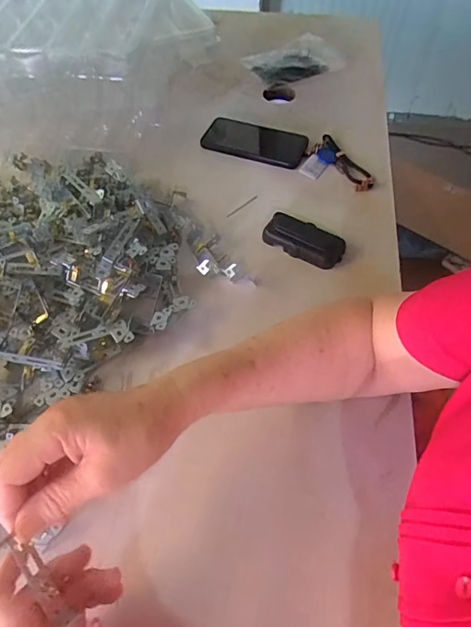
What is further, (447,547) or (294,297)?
(294,297)

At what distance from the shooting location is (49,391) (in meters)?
0.441

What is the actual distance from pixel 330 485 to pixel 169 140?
566 mm

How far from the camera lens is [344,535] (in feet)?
1.272

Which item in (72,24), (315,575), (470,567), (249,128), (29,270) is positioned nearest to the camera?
(470,567)

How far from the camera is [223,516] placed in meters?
0.398

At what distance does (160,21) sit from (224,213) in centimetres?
29.7

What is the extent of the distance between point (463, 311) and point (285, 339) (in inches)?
5.55

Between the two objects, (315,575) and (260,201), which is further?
(260,201)

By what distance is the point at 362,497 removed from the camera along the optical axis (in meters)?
0.402

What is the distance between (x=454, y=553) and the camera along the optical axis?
10.26 inches

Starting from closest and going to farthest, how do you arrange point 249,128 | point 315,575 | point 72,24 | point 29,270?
point 315,575 → point 29,270 → point 72,24 → point 249,128

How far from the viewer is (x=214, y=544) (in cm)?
38.6

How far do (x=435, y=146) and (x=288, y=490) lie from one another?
7.741ft

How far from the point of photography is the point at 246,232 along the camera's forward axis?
1.951 ft

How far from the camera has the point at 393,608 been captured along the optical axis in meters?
0.352

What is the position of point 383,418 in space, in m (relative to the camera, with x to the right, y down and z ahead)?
(0.153, 0.108, 0.439)

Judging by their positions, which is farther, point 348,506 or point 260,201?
point 260,201

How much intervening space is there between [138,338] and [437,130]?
2.302 m

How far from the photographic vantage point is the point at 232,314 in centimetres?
51.9

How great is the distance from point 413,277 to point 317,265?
1.996ft

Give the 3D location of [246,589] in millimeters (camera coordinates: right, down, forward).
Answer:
(9, 238, 368)

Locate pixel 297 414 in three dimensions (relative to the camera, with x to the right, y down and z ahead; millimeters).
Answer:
(63, 103, 436)
